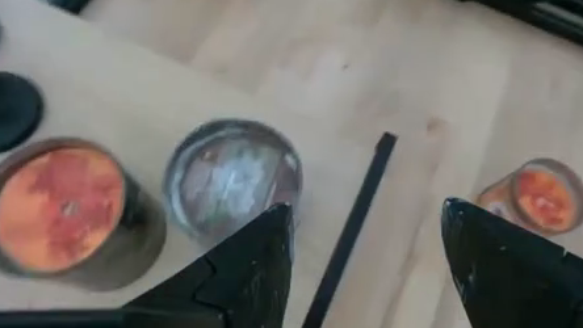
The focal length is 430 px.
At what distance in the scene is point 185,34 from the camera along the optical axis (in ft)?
1.788

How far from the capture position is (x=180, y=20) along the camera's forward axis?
21.74 inches

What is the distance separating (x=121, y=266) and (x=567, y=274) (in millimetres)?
249

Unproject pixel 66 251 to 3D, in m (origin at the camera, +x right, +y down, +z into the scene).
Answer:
(-0.113, 0.044, 0.225)

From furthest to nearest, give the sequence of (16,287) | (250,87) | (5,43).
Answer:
(250,87)
(5,43)
(16,287)

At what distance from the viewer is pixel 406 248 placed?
1.518ft

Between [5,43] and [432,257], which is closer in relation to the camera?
[5,43]

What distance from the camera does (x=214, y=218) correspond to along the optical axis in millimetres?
246

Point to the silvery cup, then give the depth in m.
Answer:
(231, 177), 0.255 m

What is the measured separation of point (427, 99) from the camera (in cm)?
52.8

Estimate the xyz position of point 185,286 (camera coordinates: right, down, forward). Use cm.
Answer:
(-1.6, 1.8, 6.6)

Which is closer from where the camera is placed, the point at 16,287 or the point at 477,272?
the point at 477,272

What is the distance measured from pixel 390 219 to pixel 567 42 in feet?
1.255

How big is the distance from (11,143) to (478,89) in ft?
1.655

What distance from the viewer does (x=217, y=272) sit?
7.1 centimetres

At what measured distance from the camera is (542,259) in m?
0.069

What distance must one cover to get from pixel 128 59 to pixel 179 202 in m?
0.180

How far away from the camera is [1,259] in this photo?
0.732 feet
